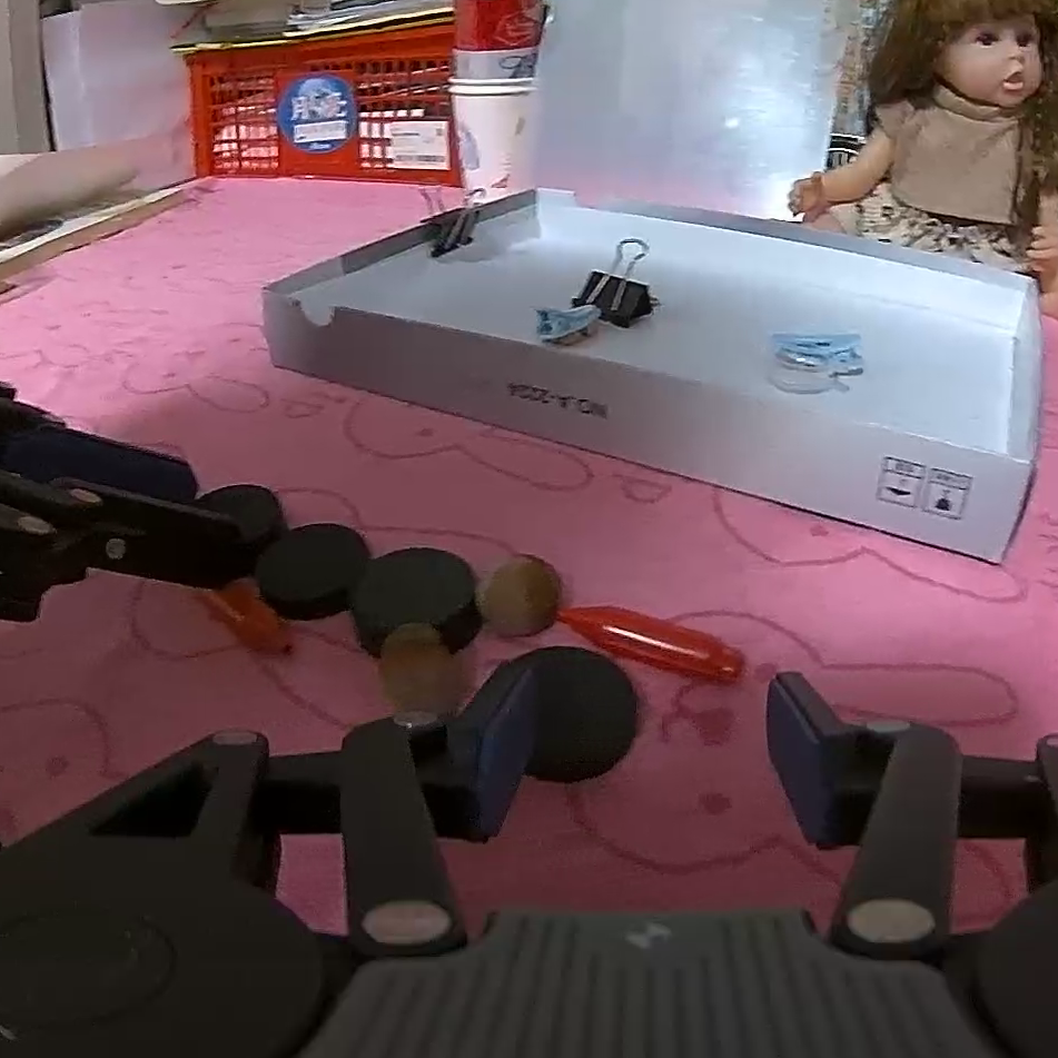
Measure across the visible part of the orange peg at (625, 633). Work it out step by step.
Real size ~ 4.6 cm
Edge pixels: (560, 614), (744, 668)
Apparent size = sqrt((744 - 560)**2 + (668 - 614)**2) = 192 px
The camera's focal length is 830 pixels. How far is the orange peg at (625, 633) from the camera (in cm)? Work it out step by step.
Distance = focal length * real size / apparent size = 830 * 4.6 / 192 = 19.9 cm
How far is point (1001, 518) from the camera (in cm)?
22.6
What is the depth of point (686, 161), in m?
0.544
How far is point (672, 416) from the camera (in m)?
0.258
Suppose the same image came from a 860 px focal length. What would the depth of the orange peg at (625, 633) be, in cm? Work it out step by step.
Distance = focal length * real size / apparent size = 860 * 4.6 / 192 = 20.6 cm
